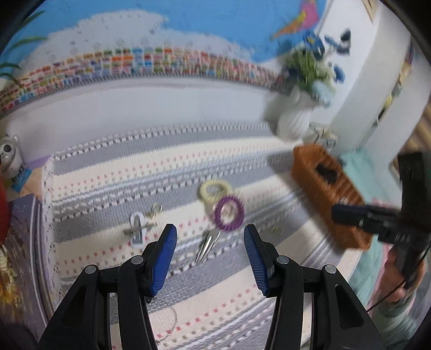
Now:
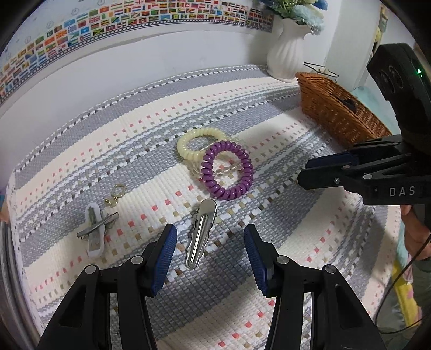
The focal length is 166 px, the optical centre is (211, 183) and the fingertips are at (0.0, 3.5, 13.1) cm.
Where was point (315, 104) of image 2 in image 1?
[302, 172]
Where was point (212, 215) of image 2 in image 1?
[215, 238]
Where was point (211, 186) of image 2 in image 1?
[217, 221]
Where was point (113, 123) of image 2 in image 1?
[154, 153]
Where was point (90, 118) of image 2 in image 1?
[134, 141]
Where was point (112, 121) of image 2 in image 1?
[152, 151]
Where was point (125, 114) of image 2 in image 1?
[163, 149]
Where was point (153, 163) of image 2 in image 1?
[182, 196]
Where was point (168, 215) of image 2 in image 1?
[188, 232]
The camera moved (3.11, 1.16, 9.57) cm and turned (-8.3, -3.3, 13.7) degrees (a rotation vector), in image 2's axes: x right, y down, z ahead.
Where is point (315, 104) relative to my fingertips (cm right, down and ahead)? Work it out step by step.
Same point in image 1: (302, 172)
Lens distortion: too large to triangulate
Depth by eye ≈ 20.5 cm
Right of the camera ≈ 16.5 cm
Down from the camera ≈ -12.7 cm
Offset = (right, down, depth) − fingertips = (16.5, -12.7, 20.5) − (0.0, 3.5, 13.1) = (16.5, -16.2, 7.4) cm
Is that point where the fingertips would close? no
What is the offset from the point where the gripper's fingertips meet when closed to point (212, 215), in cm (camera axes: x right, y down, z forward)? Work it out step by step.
Same point in image 1: (215, 238)
Lens distortion: small
With the camera's turn undone = (215, 238) rotated by (8.3, 3.3, -13.7) degrees = (234, 209)
Shift in x = 234 − 212 = 22 px
Pixels from centre = 234 − 211 = 23 px
Depth = (focal length × move right − pixels from centre × move ahead) ÷ shift = (166 × 3.11 − 23 × 9.57) ÷ 22 = (516.26 − 220.11) ÷ 22 = 296.15 ÷ 22 = 13.5 cm
Right of the camera = (x − centre x) × depth ÷ focal length = (212 − 211) × 13.5 ÷ 166 = 0.1 cm
Down from the camera = (y − centre y) × depth ÷ focal length = (215 − 183) × 13.5 ÷ 166 = 2.6 cm
Offset = (right, down, depth) − fingertips = (0.1, 2.6, 13.5) − (0.0, 3.5, 13.1) = (0.1, -0.9, 0.4) cm
Is that point where the fingertips would close? maybe
